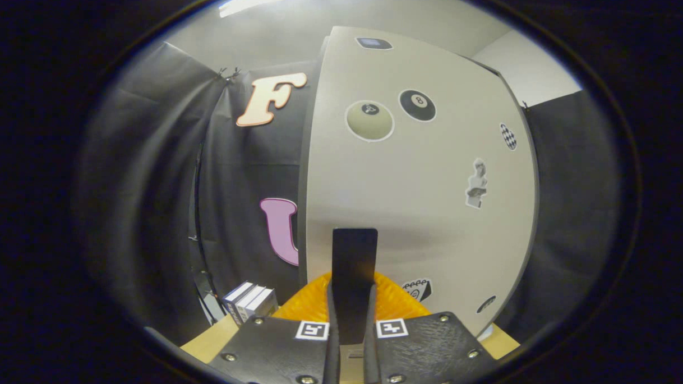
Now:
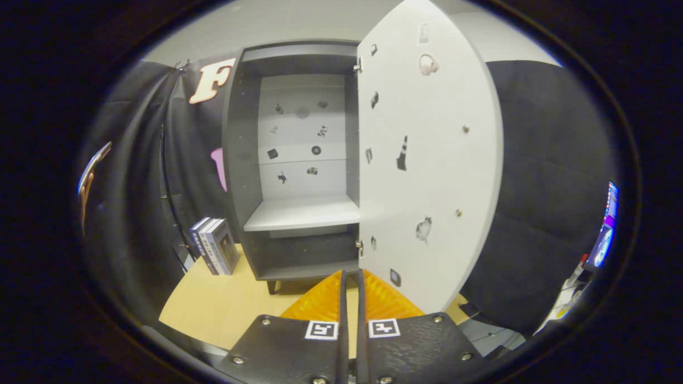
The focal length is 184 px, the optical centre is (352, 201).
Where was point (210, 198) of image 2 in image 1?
[253, 255]
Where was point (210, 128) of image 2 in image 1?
[262, 165]
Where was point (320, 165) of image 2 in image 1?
hidden
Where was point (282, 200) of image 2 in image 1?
hidden
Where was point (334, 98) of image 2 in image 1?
hidden
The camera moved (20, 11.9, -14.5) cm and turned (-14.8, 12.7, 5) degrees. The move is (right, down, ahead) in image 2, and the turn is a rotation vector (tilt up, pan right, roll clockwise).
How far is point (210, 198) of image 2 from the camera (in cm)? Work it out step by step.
Same point in image 1: (253, 255)
Lens distortion: too large to triangulate
Depth by eye ~ 67.3 cm
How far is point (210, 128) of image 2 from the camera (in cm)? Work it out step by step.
Same point in image 1: (262, 165)
Lens distortion: too large to triangulate
Depth by eye ~ 57.5 cm
